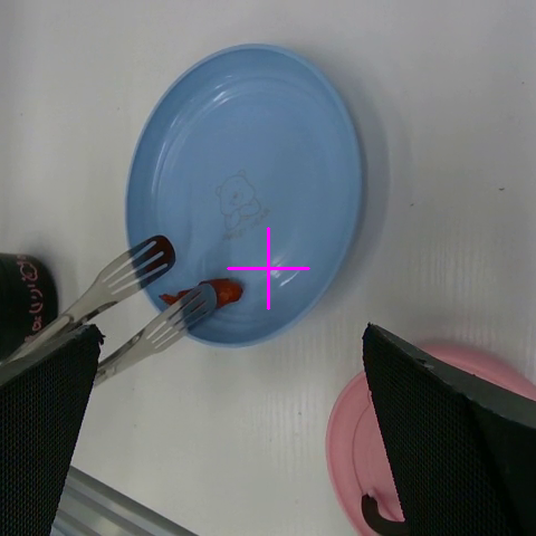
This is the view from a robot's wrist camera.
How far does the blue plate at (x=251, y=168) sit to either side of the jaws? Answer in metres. right by 0.013 m
